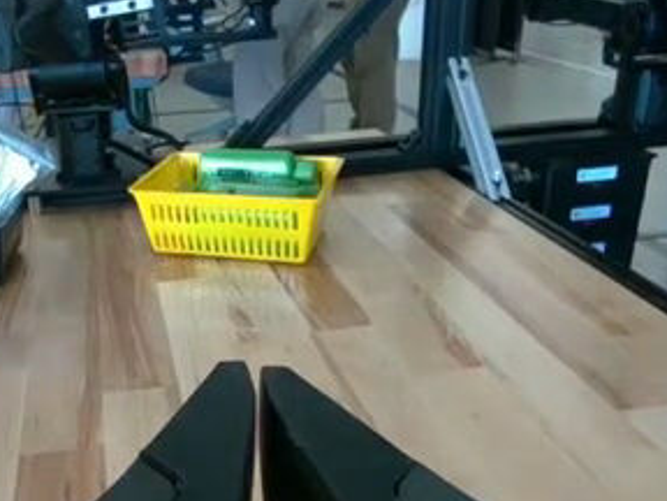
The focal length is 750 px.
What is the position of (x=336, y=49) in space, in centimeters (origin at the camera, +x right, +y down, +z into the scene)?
(0.0, -19.8, 76.4)

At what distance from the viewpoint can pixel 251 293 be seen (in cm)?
55.3

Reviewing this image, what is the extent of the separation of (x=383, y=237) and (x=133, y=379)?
28.4 centimetres

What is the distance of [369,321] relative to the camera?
0.52m

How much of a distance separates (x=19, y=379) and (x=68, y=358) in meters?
0.04

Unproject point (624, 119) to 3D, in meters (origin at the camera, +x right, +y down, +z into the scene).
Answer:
(0.320, -0.146, 0.925)

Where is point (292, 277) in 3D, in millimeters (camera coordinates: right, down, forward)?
(-33, 21, 580)

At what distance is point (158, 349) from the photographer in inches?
18.61

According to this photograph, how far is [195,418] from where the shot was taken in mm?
83

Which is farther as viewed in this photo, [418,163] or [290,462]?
[418,163]

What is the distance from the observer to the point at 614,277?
589mm

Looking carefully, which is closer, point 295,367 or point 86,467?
point 86,467

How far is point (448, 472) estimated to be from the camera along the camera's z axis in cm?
37.1

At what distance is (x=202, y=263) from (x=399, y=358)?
0.664 feet

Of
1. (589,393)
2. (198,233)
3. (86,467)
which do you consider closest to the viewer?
(86,467)

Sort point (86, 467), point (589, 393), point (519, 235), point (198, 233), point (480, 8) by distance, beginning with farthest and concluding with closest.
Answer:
point (480, 8) → point (519, 235) → point (198, 233) → point (589, 393) → point (86, 467)

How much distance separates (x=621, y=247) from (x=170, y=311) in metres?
0.61

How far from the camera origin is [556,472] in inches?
14.80

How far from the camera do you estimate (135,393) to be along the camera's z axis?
1.395 ft

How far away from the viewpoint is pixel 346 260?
0.61 metres

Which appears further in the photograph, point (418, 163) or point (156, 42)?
point (418, 163)

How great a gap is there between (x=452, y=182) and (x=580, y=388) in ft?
1.26

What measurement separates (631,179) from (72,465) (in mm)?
747
